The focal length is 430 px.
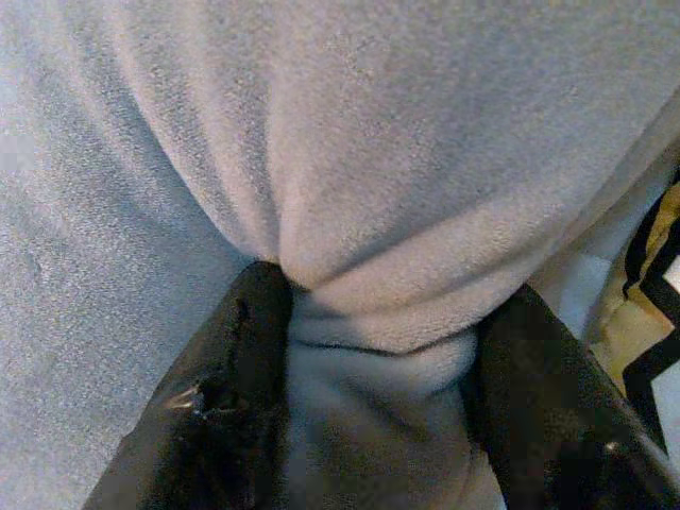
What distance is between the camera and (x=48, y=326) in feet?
0.280

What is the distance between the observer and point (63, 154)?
0.084 meters

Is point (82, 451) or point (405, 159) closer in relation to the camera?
point (405, 159)

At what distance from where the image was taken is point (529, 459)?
0.212 feet

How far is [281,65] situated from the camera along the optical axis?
0.061 meters

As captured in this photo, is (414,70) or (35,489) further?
(35,489)

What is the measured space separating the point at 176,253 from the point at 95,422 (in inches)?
1.47

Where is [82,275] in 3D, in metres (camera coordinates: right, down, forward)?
(-0.052, 0.005, 0.086)

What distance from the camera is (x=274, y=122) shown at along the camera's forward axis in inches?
2.56

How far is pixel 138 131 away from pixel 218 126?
0.021m

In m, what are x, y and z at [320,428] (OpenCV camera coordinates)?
(-0.004, 0.033, 0.078)

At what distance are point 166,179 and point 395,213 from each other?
0.048 metres

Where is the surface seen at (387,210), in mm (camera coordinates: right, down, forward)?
(7, -6, 65)

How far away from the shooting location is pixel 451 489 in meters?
0.083

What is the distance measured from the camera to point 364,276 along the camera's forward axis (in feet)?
0.245

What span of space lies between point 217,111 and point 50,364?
2.42 inches

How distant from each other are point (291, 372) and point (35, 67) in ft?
0.253

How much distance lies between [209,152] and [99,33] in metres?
0.027

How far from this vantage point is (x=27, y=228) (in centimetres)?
8.7

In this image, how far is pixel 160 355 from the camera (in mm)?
88

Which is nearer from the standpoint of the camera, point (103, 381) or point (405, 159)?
point (405, 159)
